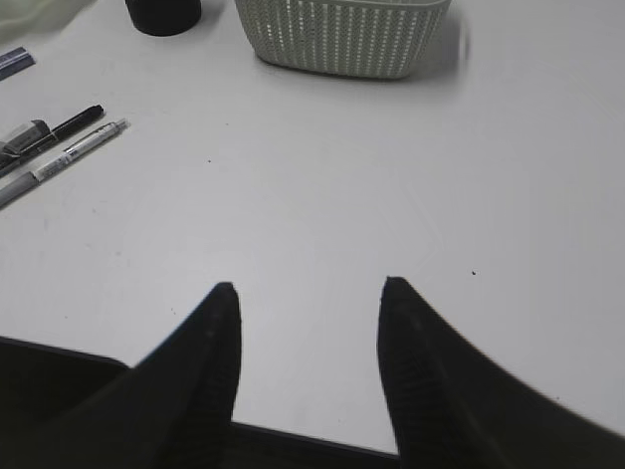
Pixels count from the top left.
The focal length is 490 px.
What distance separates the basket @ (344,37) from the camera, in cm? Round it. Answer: 43 cm
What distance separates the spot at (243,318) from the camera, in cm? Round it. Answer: 35 cm
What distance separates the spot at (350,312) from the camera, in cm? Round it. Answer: 35 cm
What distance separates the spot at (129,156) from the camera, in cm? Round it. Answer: 43 cm
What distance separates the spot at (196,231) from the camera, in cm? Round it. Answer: 39 cm
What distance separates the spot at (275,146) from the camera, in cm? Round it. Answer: 43 cm
